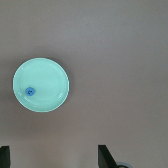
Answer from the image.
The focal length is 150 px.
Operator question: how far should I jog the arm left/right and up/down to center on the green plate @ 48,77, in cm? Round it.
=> left: 4; up: 7
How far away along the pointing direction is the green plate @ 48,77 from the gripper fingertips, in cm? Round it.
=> 39
